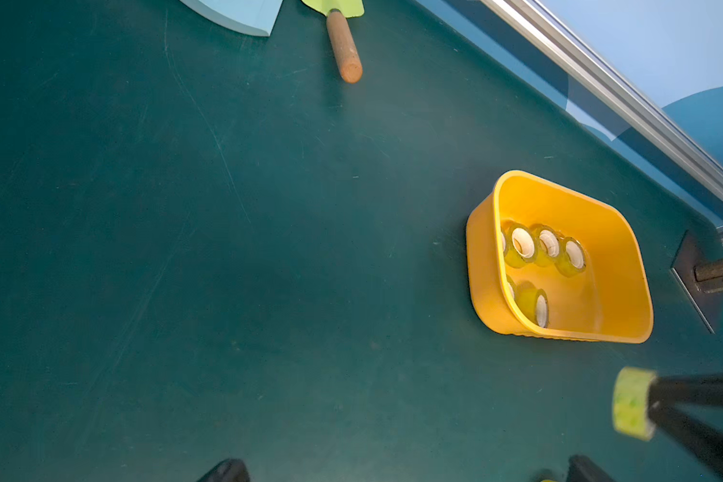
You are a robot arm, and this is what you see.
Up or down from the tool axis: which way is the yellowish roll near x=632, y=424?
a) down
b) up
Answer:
a)
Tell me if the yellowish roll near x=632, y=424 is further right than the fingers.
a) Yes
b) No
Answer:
a)
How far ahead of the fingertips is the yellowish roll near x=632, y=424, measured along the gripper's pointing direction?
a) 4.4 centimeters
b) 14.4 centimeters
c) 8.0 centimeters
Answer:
c)
